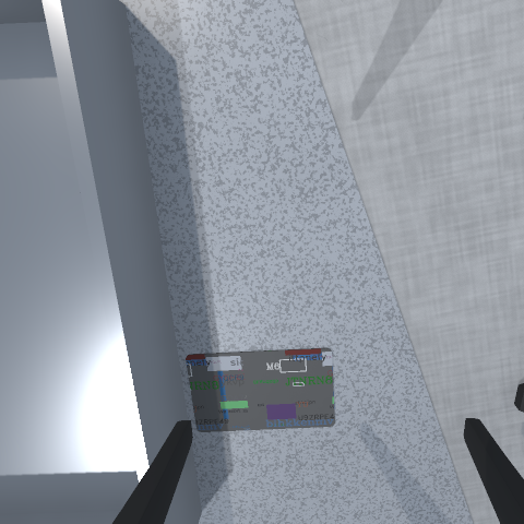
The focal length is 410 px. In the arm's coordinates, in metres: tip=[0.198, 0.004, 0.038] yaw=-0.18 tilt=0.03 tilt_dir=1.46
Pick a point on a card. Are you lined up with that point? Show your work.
Card: at (262, 390)
Spot straight below the gripper: (322, 285)
Gap right in the image ~ -0.036 m
Gap up in the image ~ -0.066 m
Image right, in the arm's axes = (cos(yaw), sin(yaw)) = (cos(-0.18), sin(-0.18)) = (0.984, -0.179)
Image up, in the arm's axes = (-sin(yaw), cos(yaw)) = (0.179, 0.984)
Move = gap right * image right + gap up * image up = -0.036 * (0.984, -0.179) + (-0.066) * (0.179, 0.984) = (-0.047, -0.059) m
New position = tip + move = (0.198, 0.004) + (-0.047, -0.059) = (0.151, -0.055) m
Length of the move = sqrt((-0.047)**2 + (-0.059)**2) = 0.075 m
Lined up (within 0.02 m)? 0.075 >= 0.02, so no
